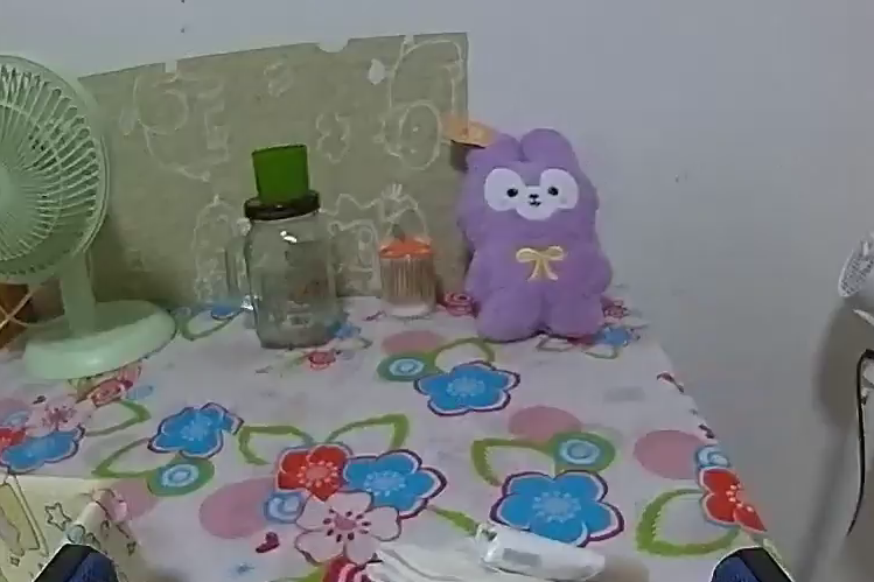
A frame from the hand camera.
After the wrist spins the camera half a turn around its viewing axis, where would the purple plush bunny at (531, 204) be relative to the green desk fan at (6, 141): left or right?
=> Left.
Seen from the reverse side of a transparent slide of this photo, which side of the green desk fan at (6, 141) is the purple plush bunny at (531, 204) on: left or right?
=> Left.
